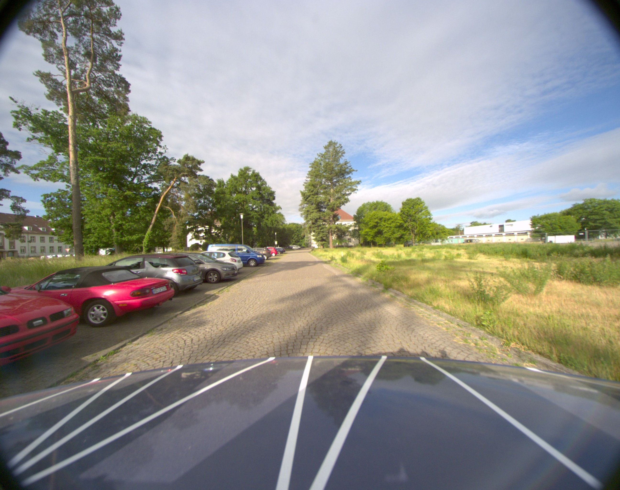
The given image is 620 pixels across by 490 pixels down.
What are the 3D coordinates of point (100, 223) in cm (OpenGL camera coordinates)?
(-3486, 397, -3599)

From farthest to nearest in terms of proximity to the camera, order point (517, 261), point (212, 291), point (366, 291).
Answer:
point (517, 261), point (212, 291), point (366, 291)

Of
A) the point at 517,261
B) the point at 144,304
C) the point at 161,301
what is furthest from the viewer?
the point at 517,261

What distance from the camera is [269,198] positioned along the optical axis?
238 ft

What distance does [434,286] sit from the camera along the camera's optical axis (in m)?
7.94

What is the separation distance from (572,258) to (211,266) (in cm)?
2025

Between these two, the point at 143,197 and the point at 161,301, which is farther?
the point at 143,197

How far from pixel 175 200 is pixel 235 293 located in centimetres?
4243

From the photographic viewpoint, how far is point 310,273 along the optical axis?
13.2 meters

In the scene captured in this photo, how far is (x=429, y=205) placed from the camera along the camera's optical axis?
48499mm

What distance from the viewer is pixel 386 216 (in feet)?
198

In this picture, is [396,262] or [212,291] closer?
[212,291]

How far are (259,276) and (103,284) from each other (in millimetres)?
7934

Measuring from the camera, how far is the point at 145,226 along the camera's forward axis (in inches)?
1567

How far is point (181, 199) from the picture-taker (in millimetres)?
41755

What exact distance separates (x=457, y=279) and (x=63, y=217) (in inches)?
3203

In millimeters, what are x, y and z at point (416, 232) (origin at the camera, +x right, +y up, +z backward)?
(23830, 3394, -49512)

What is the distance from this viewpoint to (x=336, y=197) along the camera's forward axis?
57.1 meters

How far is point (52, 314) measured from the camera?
11.6 ft

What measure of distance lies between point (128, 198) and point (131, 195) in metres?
2.60

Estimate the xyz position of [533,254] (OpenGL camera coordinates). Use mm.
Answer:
(14341, -442, -14041)

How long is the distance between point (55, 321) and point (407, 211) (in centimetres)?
5099
